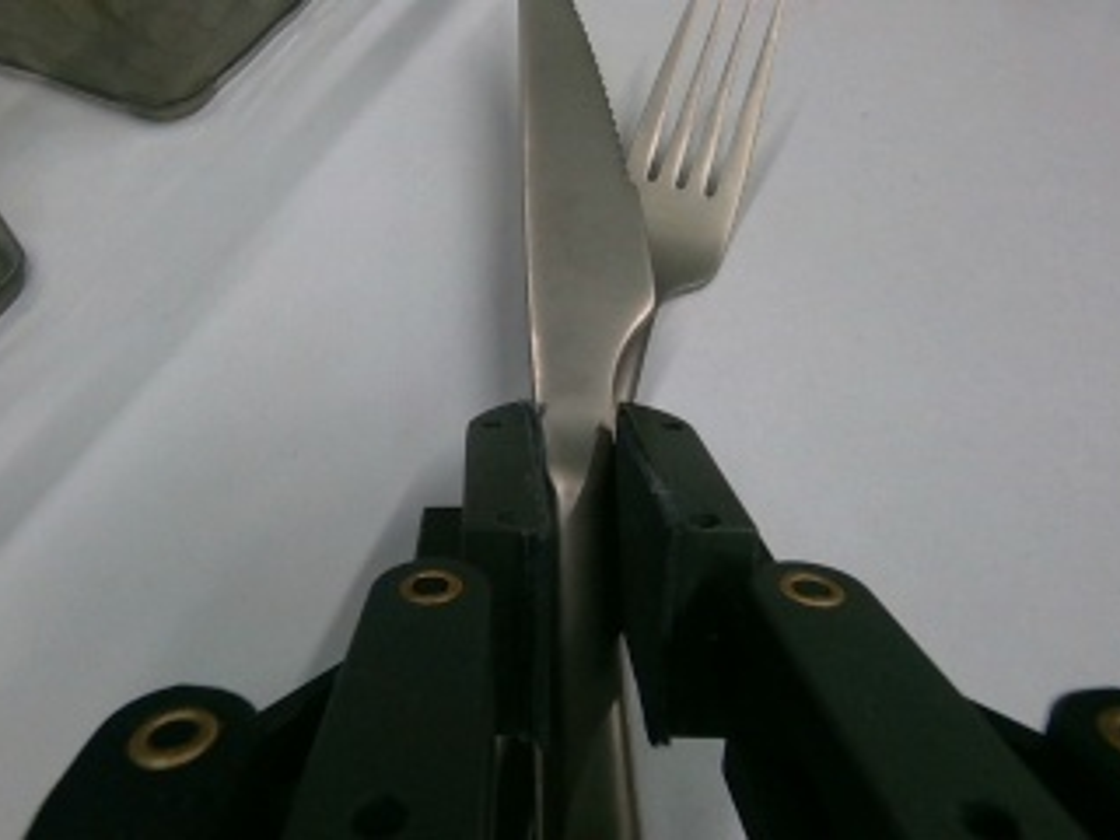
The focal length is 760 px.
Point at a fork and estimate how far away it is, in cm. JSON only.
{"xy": [691, 183], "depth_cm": 15.1}
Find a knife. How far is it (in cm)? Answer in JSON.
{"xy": [593, 292], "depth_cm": 10.1}
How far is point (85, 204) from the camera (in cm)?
14.6
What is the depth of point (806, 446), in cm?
12.6
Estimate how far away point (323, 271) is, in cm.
14.0
